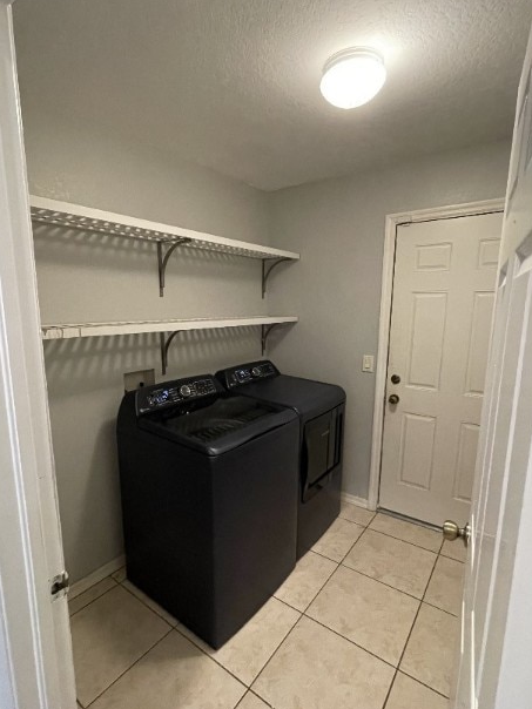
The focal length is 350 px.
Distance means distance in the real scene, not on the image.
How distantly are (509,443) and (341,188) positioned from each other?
94.9 inches

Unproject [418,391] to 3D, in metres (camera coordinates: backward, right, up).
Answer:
(-2.39, 1.00, -0.26)

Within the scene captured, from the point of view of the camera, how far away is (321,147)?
204 centimetres

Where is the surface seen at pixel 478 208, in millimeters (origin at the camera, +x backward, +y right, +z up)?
(-2129, 1203, 824)

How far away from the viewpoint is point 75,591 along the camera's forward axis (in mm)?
1733

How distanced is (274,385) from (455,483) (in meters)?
1.32

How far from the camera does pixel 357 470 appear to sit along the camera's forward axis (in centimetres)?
264

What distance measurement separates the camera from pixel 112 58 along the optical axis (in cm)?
127

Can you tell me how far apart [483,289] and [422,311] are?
0.34 m

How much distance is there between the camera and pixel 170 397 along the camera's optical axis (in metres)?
1.85

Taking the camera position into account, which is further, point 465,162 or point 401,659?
point 465,162

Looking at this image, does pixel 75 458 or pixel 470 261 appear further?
pixel 470 261

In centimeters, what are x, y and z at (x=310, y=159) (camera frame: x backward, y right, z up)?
(-219, 26, 117)

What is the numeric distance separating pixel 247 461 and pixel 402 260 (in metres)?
1.69

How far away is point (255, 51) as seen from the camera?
4.21 ft

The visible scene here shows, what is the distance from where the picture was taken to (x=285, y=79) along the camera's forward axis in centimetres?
144

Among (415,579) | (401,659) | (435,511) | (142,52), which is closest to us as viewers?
(142,52)

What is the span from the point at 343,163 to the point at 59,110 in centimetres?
158

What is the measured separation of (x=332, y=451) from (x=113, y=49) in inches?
87.3

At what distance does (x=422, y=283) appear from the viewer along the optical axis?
91.5 inches

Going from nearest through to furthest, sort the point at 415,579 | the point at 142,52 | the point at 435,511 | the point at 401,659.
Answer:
the point at 142,52 → the point at 401,659 → the point at 415,579 → the point at 435,511

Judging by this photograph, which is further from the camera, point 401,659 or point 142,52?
point 401,659

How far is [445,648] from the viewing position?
1.58 meters
